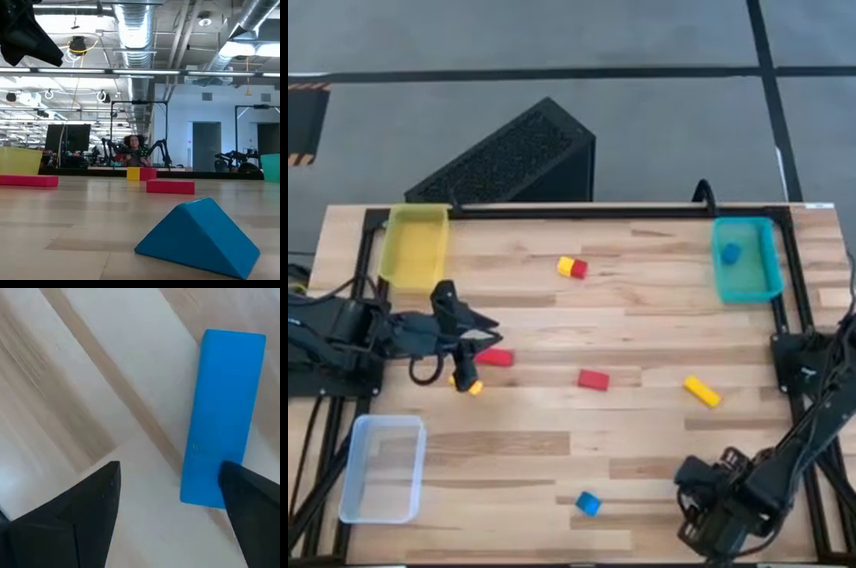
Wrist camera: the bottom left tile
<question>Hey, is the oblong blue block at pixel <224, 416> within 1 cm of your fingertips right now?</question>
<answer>no</answer>
